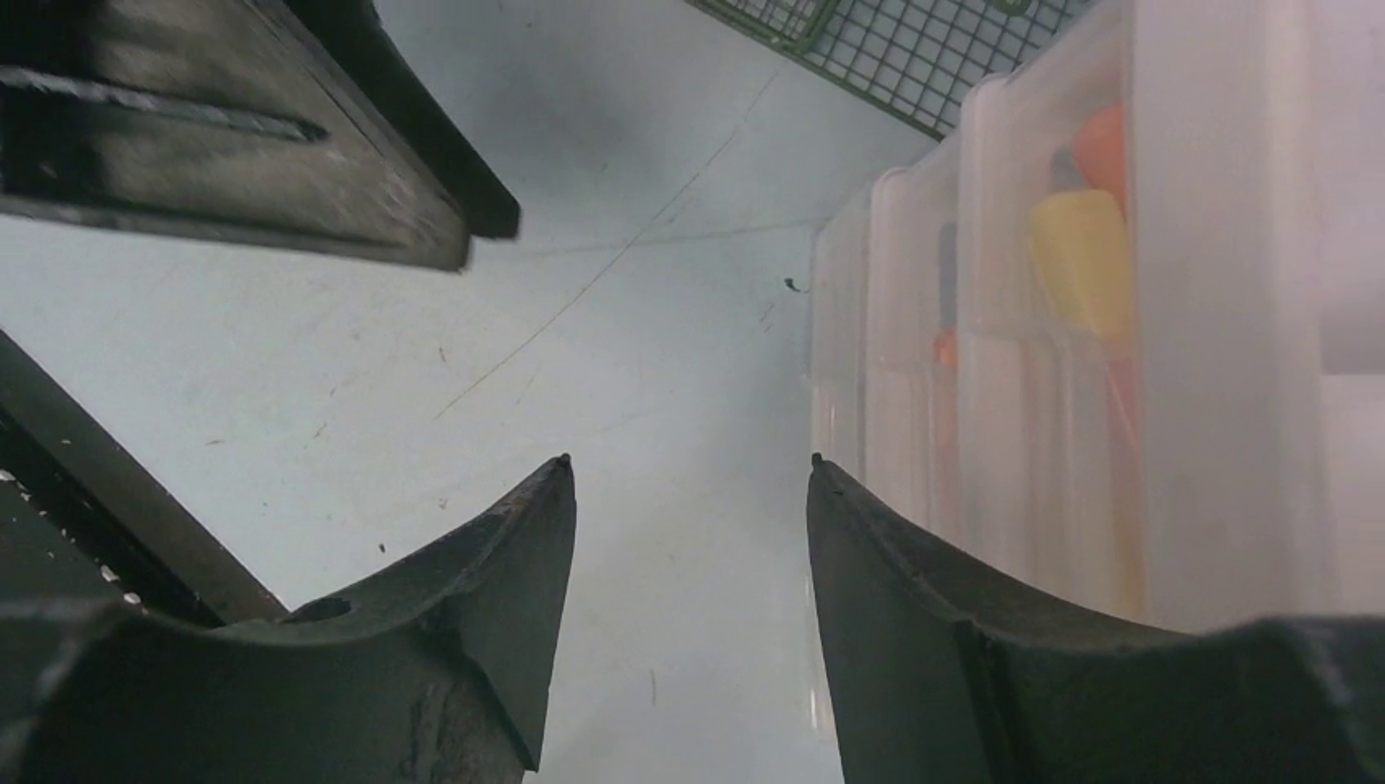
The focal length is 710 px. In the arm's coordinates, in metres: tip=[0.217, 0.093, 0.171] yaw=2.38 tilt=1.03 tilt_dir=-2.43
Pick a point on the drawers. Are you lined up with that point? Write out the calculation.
Drawers: pixel (1046, 327)
Spot straight below the gripper: (635, 479)
Error right in the image ≈ 0.088 m
Error up in the image ≈ 0.035 m
Image right, in the arm's axes = (cos(yaw), sin(yaw)) = (cos(2.38), sin(2.38)) = (-0.724, 0.690)
Image up, in the arm's axes = (-sin(yaw), cos(yaw)) = (-0.690, -0.724)
Move = error right · image right + error up · image up = 0.088 · (-0.724, 0.690) + 0.035 · (-0.690, -0.724) = (-0.088, 0.035) m
New position = tip + move = (0.217, 0.093) + (-0.088, 0.035) = (0.129, 0.128) m
Distance to move = √((-0.088)² + 0.035²) = 0.095 m
Lined up (within 0.02 m)? 0.095 ≥ 0.02, so no
